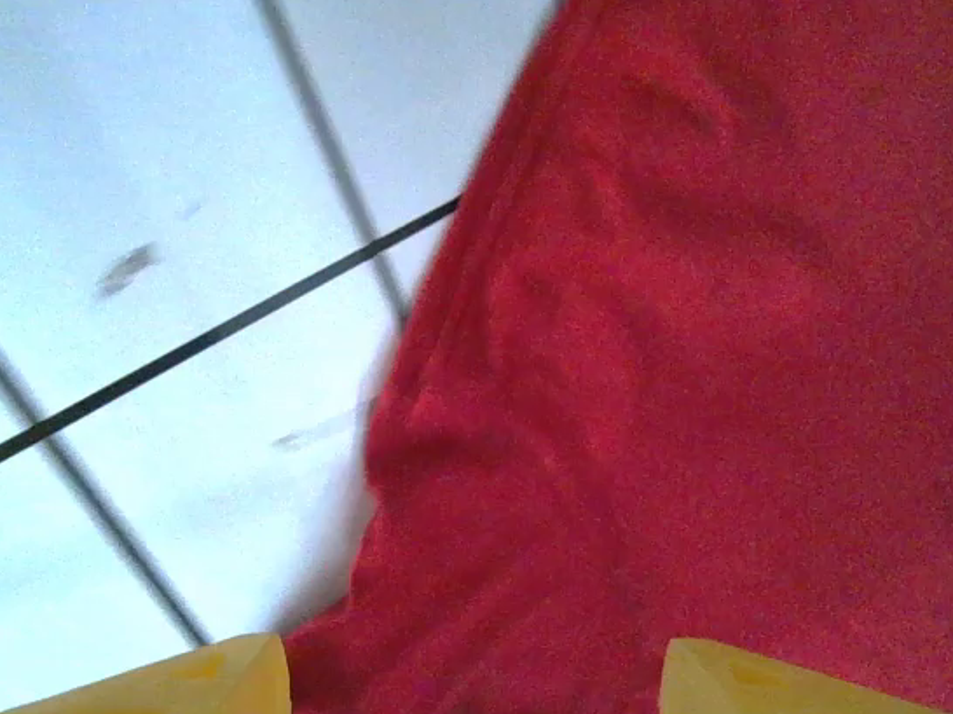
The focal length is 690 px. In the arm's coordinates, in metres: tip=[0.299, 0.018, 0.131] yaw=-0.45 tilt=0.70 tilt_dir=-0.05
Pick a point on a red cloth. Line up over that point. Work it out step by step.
Red cloth: at (702, 397)
Going straight down, the gripper lands at: (201, 473)
Error right in the image ≈ 0.201 m
Error up in the image ≈ 0.003 m
Image right, in the arm's axes = (cos(yaw), sin(yaw)) = (cos(-0.45), sin(-0.45)) = (0.900, -0.435)
Image up, in the arm's axes = (-sin(yaw), cos(yaw)) = (0.435, 0.900)
Move = error right · image right + error up · image up = 0.201 · (0.900, -0.435) + 0.003 · (0.435, 0.900) = (0.182, -0.085) m
Target = tip + move = (0.299, 0.018) + (0.182, -0.085) = (0.481, -0.067) m
Length of the move = √(0.182² + (-0.085)²) = 0.201 m
Lined up to begin with (within 0.02 m)? 0.201 ≥ 0.02, so no
